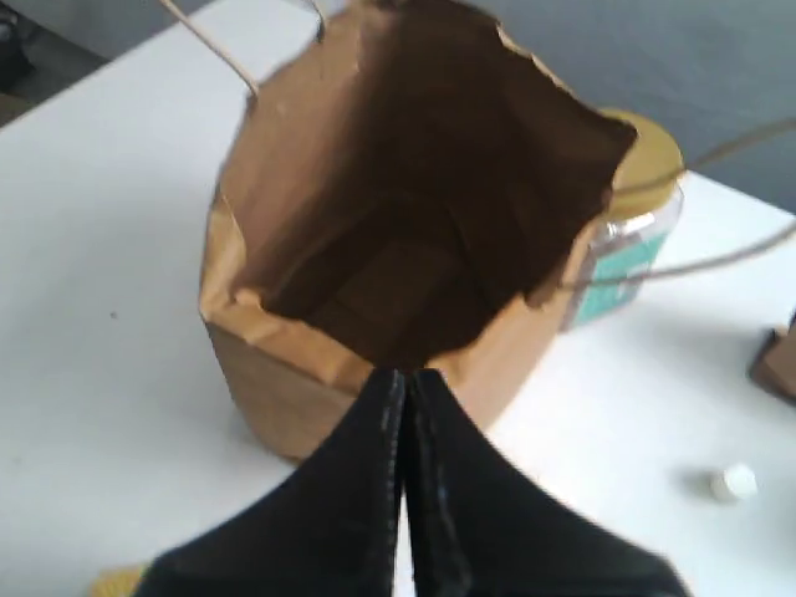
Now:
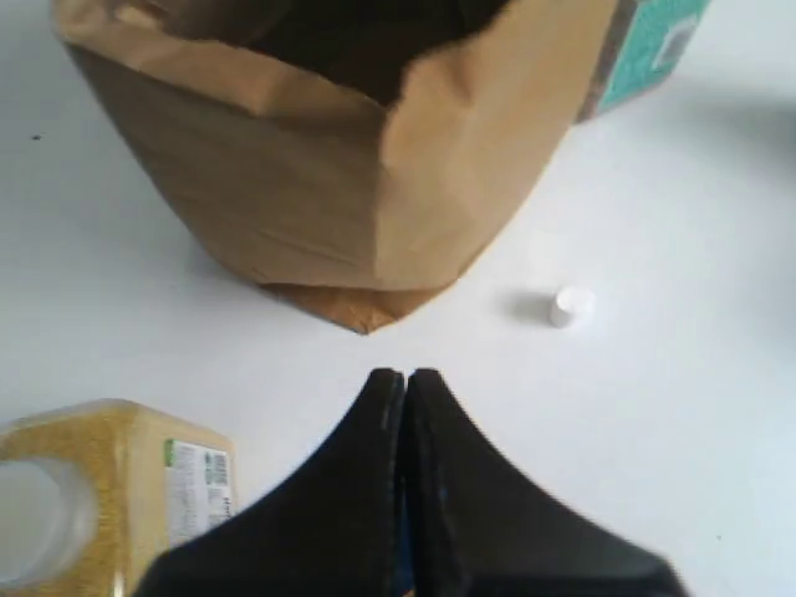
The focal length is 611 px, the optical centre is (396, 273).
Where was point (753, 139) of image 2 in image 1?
[700, 359]
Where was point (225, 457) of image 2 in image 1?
out of view
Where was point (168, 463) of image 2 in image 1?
out of view
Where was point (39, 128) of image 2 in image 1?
[116, 307]
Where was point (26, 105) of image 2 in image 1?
[108, 287]
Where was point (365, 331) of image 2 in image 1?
hidden
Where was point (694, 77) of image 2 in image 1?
[652, 303]
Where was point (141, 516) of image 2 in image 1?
out of view
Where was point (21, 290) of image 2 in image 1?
[85, 448]
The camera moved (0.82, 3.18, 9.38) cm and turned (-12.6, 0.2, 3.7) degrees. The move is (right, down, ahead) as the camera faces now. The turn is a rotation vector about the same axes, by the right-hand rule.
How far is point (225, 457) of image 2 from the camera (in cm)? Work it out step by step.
Match in image 1: out of view, so can't triangulate
Depth by eye ≈ 33.6 cm
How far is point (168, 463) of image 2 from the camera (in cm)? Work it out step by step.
Match in image 1: out of view, so can't triangulate
Depth by eye ≈ 25.5 cm
